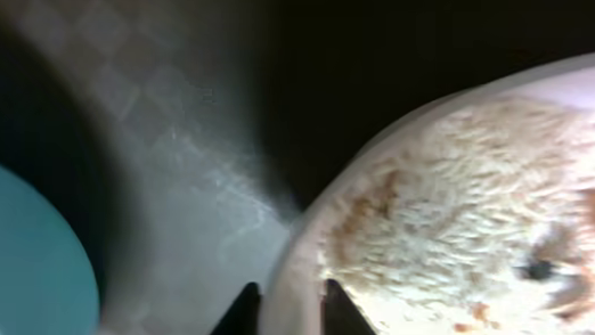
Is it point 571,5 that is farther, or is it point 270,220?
point 270,220

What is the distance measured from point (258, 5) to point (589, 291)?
0.411 feet

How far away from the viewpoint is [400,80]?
0.100m

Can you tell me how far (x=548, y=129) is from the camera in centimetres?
9.6

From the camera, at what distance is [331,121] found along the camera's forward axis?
4.16 inches

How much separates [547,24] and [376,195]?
5.9cm

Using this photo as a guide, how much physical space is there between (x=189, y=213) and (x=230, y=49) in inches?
2.13

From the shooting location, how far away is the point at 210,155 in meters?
0.113

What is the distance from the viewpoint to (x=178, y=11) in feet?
0.325

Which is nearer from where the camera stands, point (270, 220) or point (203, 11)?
point (203, 11)

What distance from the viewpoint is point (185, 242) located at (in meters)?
0.125

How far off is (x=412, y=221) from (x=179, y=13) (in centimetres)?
8.6

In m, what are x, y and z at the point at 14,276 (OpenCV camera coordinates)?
(-0.072, 0.028, 0.091)

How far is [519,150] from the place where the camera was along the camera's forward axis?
0.321 feet

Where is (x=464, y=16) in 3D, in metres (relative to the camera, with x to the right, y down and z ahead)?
(0.041, -0.037, 0.094)

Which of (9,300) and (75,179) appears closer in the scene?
(9,300)

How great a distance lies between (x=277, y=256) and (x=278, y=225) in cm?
1.2

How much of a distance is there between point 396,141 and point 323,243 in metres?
0.036

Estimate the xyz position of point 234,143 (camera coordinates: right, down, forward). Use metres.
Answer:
(-0.019, -0.007, 0.111)

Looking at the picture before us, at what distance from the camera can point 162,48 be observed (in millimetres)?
103

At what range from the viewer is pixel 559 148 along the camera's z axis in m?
0.098
